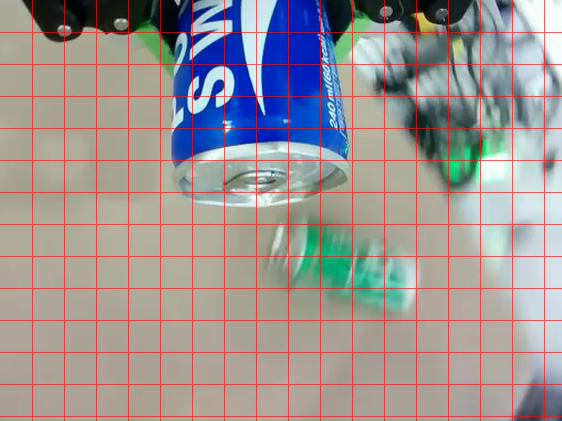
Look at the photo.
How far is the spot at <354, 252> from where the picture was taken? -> about 12.7 in
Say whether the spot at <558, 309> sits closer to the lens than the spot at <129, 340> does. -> no
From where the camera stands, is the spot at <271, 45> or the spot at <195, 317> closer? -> the spot at <271, 45>
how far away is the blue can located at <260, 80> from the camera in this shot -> about 3.6 in
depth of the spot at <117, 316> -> about 10.9 in
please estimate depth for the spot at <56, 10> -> about 3.2 in
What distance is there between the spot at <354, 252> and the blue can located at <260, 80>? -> about 9.8 in
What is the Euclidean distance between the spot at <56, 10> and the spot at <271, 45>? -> about 2.2 in
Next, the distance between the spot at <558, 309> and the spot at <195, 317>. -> about 37.7 in
